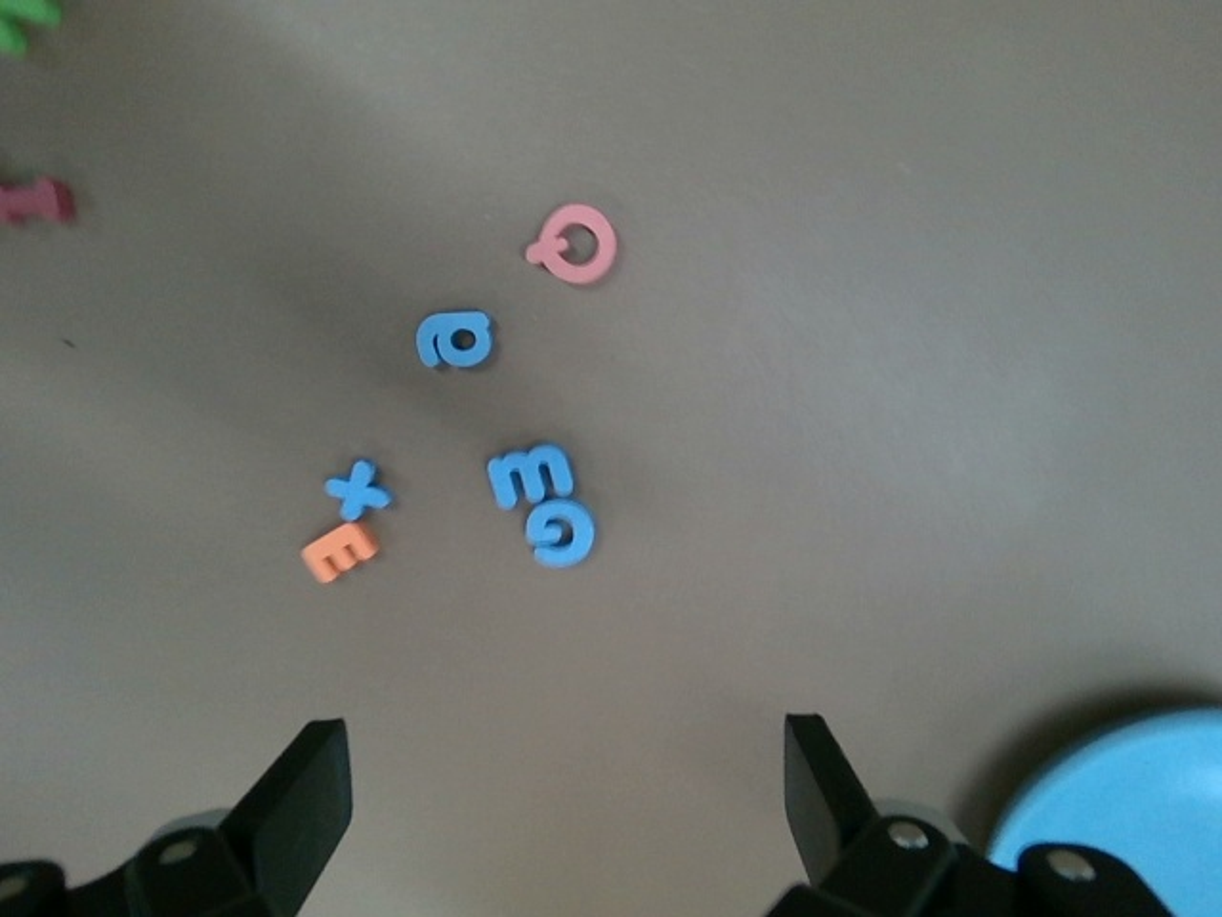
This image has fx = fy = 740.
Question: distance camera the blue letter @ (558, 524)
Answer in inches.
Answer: 13.8 inches

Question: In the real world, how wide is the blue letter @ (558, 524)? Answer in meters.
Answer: 0.032 meters

